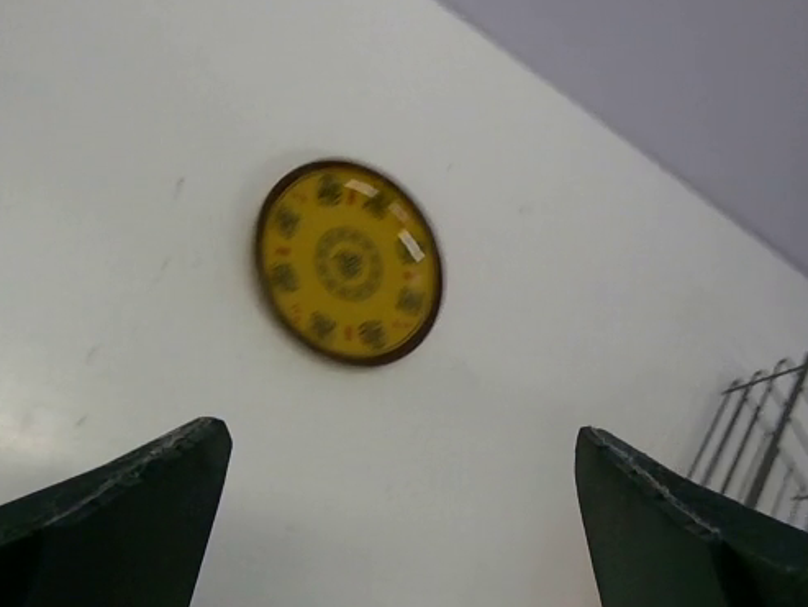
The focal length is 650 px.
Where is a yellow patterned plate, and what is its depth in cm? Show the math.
Location: (348, 260)
Edges: (349, 161), (349, 363)
Span in pixels = 363 − 161 = 202 px
Real span ≈ 14.5 cm
Distance = focal length × real span / span in pixels = 650 × 14.5 / 202 = 46.7 cm
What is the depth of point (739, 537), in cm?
8.1
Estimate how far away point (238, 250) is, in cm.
42.1
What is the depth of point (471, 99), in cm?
55.8
